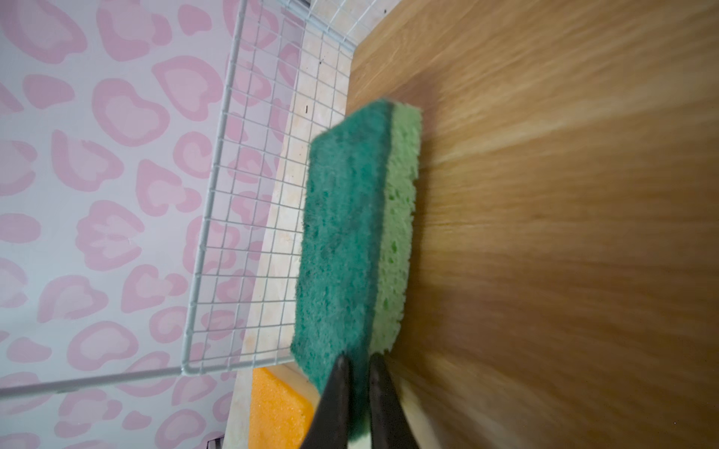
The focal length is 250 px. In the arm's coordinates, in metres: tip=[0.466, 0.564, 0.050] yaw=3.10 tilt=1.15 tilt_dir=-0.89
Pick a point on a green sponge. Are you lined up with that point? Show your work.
Green sponge: at (363, 156)
Spot straight below the gripper: (391, 363)
Offset right in the picture ≈ 0.016 m, after correcting for the viewing angle (in raw pixels, the point is left of the landing spot)
Offset up in the picture ≈ 0.074 m
Picture right, in the arm's axes = (cos(yaw), sin(yaw)) = (cos(3.10), sin(3.10)) = (-0.999, 0.042)
Picture up, in the arm's axes = (-sin(yaw), cos(yaw)) = (-0.042, -0.999)
Move = offset right * picture right + offset up * picture up = 0.016 * (-0.999, 0.042) + 0.074 * (-0.042, -0.999) = (-0.019, -0.073) m
Target = tip + move = (0.466, 0.564) + (-0.019, -0.073) = (0.447, 0.491) m
Distance to move = sqrt((-0.019)^2 + (-0.073)^2) = 0.075 m
Lined up (within 0.02 m)? 0.075 >= 0.02, so no
